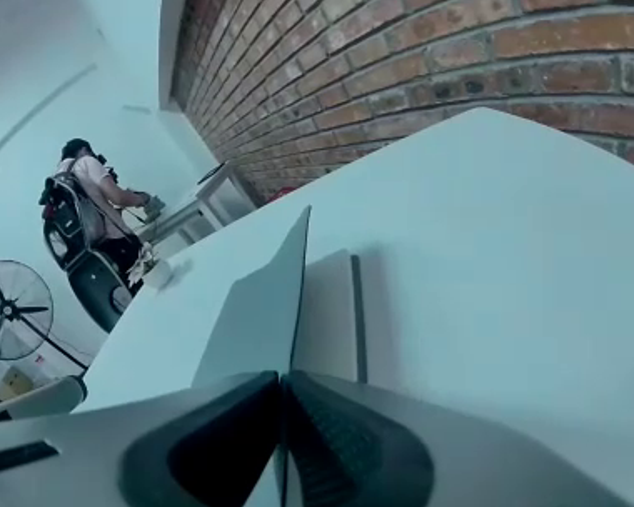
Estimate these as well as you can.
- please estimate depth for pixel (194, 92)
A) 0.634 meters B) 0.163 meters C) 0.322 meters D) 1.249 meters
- D
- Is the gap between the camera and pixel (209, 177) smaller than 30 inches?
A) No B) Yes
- A
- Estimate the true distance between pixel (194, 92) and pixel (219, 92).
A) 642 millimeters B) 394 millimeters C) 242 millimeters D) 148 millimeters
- B
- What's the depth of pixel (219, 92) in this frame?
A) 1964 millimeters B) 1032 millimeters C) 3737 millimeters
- B
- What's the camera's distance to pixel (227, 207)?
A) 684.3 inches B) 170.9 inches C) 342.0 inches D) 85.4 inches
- D
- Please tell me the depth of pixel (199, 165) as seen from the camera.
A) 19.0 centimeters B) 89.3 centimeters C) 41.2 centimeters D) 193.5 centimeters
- D
